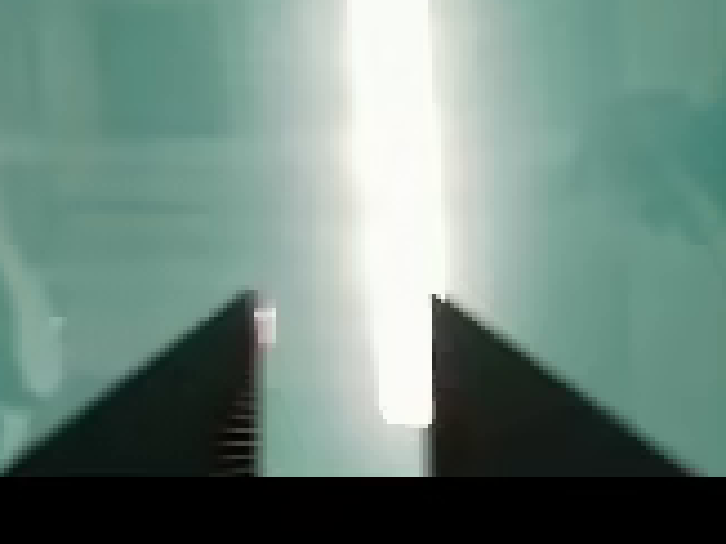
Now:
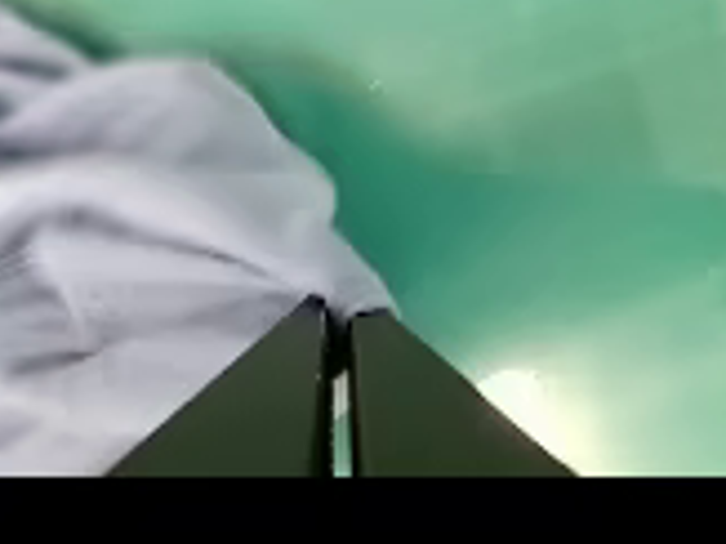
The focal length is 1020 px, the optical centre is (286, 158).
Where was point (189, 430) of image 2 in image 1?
on the gripper
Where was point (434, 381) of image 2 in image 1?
on the gripper
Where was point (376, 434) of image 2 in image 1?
on the gripper
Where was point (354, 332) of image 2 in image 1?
on the gripper
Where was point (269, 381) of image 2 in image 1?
on the gripper
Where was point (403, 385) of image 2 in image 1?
on the gripper
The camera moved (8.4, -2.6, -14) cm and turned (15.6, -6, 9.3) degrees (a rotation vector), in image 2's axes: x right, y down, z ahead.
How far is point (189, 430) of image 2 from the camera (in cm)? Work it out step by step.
Same point in image 1: it moves with the camera, so can't triangulate
Depth ~ 11.3 cm
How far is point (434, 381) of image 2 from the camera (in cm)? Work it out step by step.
Same point in image 1: it moves with the camera, so can't triangulate
Depth ~ 12.8 cm
